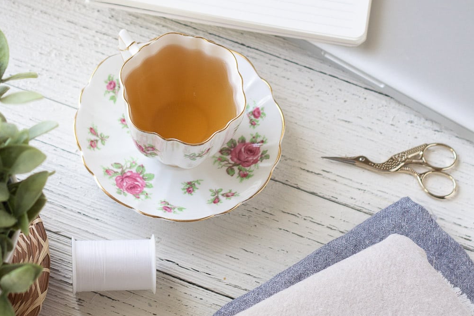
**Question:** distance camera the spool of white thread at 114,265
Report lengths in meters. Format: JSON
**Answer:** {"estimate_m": 0.700}

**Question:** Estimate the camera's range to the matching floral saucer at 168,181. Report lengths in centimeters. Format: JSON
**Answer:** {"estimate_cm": 73.3}

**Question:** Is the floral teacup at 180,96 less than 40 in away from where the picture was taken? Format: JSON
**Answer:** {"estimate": true}

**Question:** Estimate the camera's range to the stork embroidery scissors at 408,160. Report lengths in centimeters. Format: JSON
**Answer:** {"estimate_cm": 76.6}

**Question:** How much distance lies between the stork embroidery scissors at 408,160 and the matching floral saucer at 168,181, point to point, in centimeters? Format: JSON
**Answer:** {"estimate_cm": 16.9}

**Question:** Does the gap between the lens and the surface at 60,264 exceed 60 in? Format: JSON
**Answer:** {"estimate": false}

